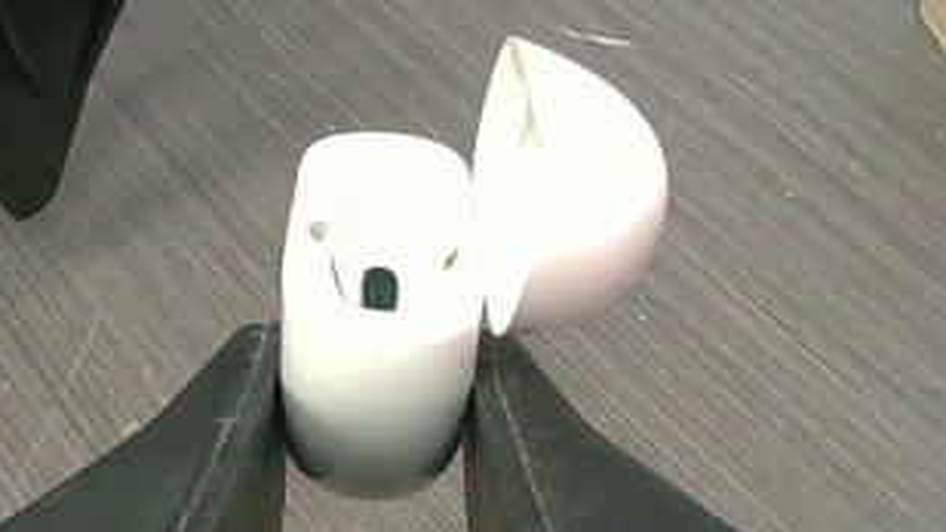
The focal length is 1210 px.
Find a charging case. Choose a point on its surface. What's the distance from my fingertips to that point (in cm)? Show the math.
Where the fingertips would meet: at (374, 355), depth ≈ 14.9 cm
Charging case: at (419, 250), depth ≈ 12.4 cm
Forward = object depth − fingertip depth = 12.4 − 14.9 = -2.5 cm
Right of the fingertips ≈ 0.5 cm
Down from the fingertips ≈ -1.4 cm
Total distance = √(forward² + right² + down²) = √((-2.5)² + 0.5² + (-1.4)²) = 2.9 cm
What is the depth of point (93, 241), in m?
0.327
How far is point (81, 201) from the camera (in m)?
0.335
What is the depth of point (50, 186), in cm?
30.7
